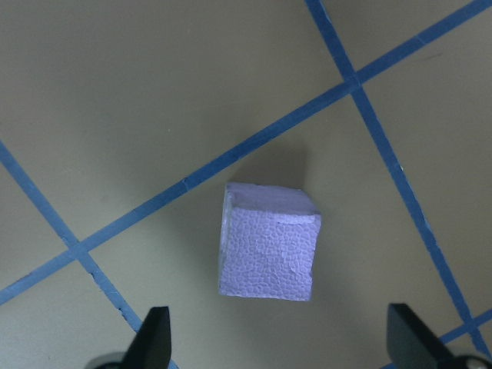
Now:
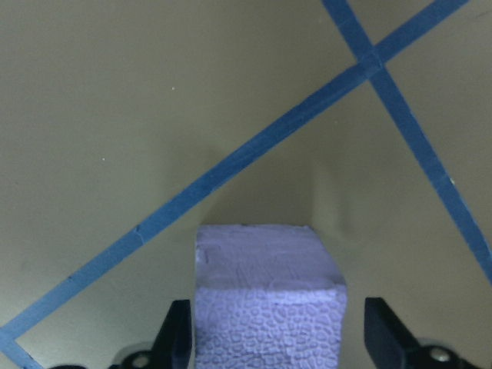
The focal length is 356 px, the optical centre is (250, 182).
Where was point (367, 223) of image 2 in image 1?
[341, 192]
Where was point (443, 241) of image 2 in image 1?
[393, 210]
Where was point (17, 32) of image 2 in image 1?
[123, 40]
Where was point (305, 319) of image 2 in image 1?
[295, 234]
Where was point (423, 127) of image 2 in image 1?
[385, 129]
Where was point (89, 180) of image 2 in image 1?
[157, 143]
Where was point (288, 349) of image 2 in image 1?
[283, 253]
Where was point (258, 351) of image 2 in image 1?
[264, 253]
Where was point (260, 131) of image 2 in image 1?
[275, 121]
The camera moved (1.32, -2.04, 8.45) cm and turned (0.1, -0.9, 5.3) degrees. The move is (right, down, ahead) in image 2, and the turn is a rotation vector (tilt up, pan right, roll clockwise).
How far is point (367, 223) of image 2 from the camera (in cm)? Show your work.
Match in image 1: (341, 192)
Lens distortion: small
Without the rotation = (341, 192) rotated by (-0.1, 0.9, -5.3) degrees = (348, 184)
Disparity in y = 184 - 223 = -39 px
Pixels from centre = 184 - 182 = 2 px
Depth = (focal length · move down - pixels from centre · move ahead) / disparity = (356 · (-2.04) - 2 · 8.45) / (-39) = (-726.24 - 16.9) / (-39) = -743.14 / (-39) = 19.1 cm
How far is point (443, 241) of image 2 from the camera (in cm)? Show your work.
Match in image 1: (393, 210)
Lens distortion: small
Without the rotation = (393, 210) rotated by (-0.1, 0.9, -5.3) degrees = (402, 197)
Disparity in y = 197 - 241 = -44 px
Pixels from centre = 197 - 182 = 15 px
Depth = (focal length · move down - pixels from centre · move ahead) / disparity = (356 · (-2.04) - 15 · 8.45) / (-44) = (-726.24 - 126.75) / (-44) = -852.99 / (-44) = 19.4 cm
